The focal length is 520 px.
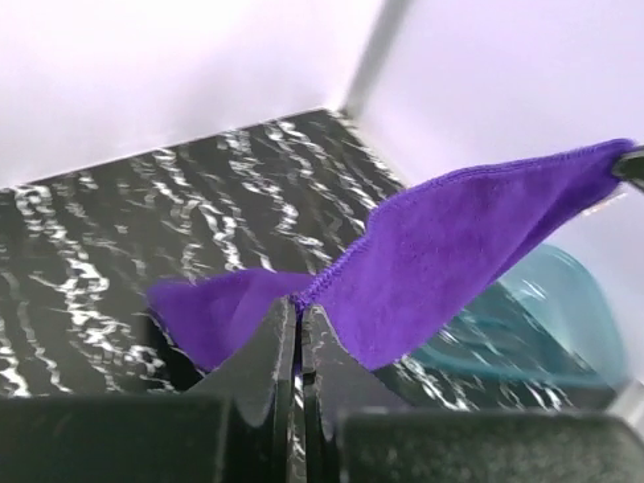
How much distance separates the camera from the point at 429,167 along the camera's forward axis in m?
1.021

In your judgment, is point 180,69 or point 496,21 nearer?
point 180,69

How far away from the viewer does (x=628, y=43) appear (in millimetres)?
709

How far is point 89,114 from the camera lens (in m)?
0.714

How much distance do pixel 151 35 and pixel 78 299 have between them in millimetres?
362

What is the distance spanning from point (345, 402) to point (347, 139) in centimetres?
97.3

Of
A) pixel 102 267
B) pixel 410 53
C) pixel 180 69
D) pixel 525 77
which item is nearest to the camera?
pixel 102 267

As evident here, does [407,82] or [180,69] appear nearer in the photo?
[180,69]

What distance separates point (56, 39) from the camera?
604mm

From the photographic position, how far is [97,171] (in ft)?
2.568

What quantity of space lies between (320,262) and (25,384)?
0.427m

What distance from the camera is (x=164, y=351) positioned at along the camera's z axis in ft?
2.080

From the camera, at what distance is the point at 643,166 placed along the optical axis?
0.289 m

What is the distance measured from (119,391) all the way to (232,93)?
20.23 inches

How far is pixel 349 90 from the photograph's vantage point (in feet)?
3.546

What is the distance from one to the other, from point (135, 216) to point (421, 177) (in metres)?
0.548

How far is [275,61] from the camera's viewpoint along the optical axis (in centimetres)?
87.9

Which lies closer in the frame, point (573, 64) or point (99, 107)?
point (99, 107)

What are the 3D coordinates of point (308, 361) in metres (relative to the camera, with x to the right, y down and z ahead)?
(-0.003, 0.023, 0.098)

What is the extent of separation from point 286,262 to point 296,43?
1.257 ft

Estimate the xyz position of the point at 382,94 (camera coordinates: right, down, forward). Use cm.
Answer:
(12.2, -29.6, 104.6)

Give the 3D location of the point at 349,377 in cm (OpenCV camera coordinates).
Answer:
(0.5, 2.3, 8.9)

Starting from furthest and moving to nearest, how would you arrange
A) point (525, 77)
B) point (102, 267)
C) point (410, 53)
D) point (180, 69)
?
1. point (410, 53)
2. point (525, 77)
3. point (180, 69)
4. point (102, 267)
